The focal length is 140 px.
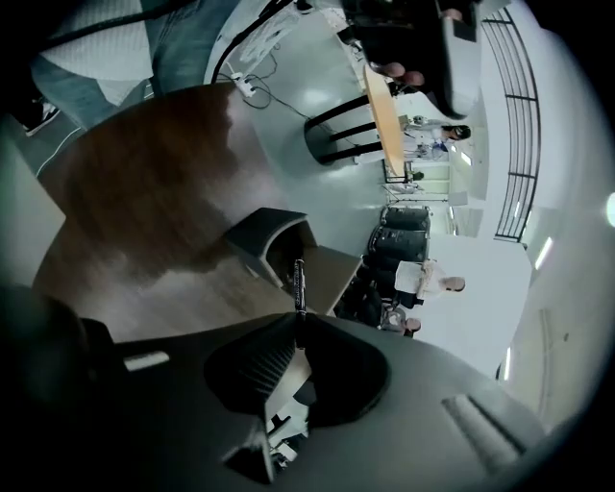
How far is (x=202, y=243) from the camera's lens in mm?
181

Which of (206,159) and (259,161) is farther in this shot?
(259,161)

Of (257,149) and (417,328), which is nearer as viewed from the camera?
(257,149)

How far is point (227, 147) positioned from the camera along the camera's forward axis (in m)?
0.172

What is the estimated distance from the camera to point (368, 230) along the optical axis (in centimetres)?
245.6

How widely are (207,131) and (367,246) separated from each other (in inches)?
110.46

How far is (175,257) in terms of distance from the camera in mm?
157

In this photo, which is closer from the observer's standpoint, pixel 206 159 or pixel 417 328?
pixel 206 159

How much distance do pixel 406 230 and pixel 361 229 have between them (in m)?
1.295

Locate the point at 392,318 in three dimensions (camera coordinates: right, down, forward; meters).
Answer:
(1.290, 1.126, 1.833)

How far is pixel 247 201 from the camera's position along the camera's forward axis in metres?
0.215

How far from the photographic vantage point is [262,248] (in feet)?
0.489

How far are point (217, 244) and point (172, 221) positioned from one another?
71 millimetres

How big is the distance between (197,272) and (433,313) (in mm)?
2777

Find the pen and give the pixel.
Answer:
[299, 283]

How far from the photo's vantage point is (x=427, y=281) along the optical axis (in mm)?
1688

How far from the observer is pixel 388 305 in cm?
198.3

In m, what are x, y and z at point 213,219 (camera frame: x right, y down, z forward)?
(-0.132, -0.033, 0.187)
